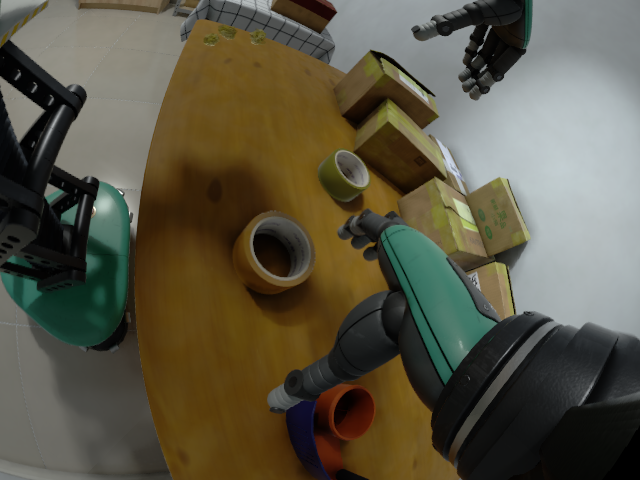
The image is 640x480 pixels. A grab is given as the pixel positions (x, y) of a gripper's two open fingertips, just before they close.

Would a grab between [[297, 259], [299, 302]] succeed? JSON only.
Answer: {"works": false, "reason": "finger_hits_object"}

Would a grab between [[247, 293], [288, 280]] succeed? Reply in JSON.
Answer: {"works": false, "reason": "finger_hits_object"}

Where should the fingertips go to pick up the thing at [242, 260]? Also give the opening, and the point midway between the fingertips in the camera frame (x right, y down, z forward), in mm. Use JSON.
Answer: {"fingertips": [[244, 219], [259, 240]], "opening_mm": 35, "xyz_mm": [-89, -13, 320]}

